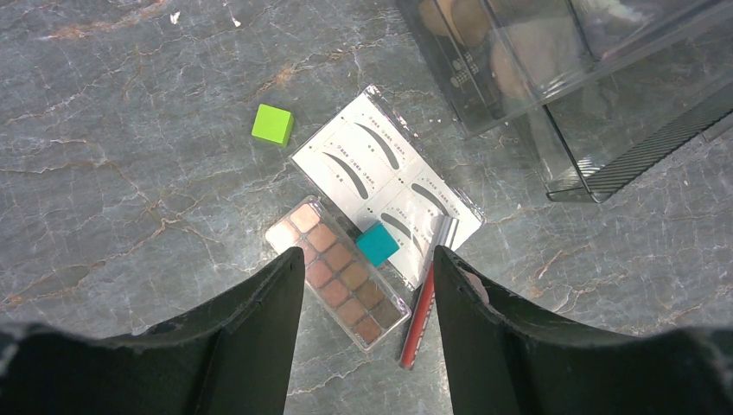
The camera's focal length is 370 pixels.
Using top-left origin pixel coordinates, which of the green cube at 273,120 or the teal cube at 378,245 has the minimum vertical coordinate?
the green cube

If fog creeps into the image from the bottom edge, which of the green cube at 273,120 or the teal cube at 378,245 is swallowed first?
the teal cube

